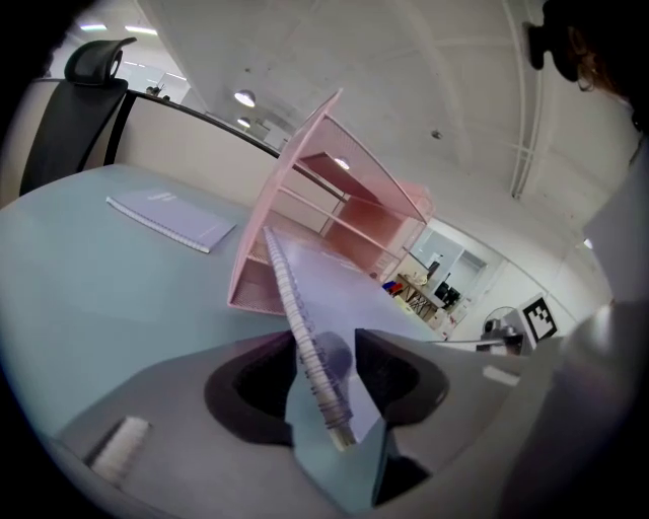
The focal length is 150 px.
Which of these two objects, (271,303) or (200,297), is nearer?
(200,297)

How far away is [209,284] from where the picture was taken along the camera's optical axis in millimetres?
181

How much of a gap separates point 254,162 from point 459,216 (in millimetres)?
3847

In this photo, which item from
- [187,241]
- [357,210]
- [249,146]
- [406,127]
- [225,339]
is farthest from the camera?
[406,127]

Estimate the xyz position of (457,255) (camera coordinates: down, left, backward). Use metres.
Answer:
(-0.024, -4.119, -3.951)

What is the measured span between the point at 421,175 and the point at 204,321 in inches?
178.47

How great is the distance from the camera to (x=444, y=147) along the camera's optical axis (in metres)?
2.405

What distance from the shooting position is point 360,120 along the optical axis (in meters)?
3.029

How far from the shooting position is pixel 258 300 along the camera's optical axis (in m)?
0.209

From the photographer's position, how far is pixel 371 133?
3.333 metres

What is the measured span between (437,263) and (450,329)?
5.121ft

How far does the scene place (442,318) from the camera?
2976 millimetres

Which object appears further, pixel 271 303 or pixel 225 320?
pixel 271 303

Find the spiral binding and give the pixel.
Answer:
[309, 346]

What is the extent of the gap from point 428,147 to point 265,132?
525.3cm

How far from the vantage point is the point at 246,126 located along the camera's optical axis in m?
4.004

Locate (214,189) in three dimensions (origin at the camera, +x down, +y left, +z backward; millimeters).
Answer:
(-262, 435, -483)

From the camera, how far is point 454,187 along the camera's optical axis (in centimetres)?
269.9
